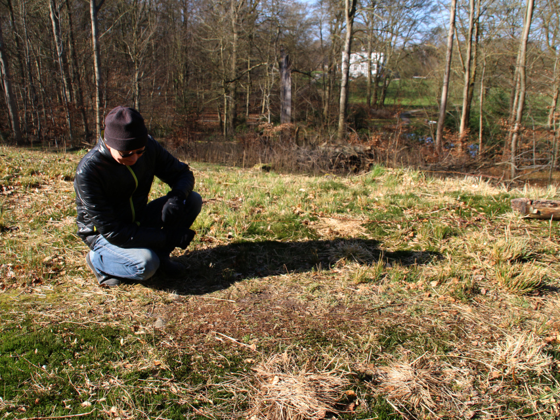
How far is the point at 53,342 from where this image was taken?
2.42 meters

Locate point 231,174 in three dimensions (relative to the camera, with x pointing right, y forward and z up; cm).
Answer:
(-97, 763, 70)

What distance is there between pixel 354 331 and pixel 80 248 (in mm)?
2809

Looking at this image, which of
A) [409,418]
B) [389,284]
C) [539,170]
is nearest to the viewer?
[409,418]

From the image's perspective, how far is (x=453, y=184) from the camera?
6.26 metres

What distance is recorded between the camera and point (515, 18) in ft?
62.9

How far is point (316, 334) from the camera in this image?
267cm

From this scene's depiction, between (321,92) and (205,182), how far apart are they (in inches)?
839

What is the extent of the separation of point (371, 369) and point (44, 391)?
186 cm

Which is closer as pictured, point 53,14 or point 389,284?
point 389,284

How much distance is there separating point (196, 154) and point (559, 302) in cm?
1469

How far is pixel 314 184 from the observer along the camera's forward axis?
21.4ft

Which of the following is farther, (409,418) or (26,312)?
(26,312)

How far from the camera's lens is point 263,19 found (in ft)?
78.1

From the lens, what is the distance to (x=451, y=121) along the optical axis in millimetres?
26665

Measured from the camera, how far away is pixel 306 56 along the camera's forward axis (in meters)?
27.6

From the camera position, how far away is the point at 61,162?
693 cm

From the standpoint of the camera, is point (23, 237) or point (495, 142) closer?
point (23, 237)

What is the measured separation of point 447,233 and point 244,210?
2.43 m

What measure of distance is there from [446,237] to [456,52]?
23.4 meters

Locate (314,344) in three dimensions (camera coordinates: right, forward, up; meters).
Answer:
(0.23, 2.55, -0.90)

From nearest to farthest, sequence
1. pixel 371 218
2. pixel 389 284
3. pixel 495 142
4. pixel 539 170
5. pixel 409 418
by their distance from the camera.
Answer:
pixel 409 418
pixel 389 284
pixel 371 218
pixel 539 170
pixel 495 142

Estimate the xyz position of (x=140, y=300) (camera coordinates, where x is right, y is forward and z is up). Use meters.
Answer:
(-1.10, 3.00, -0.71)
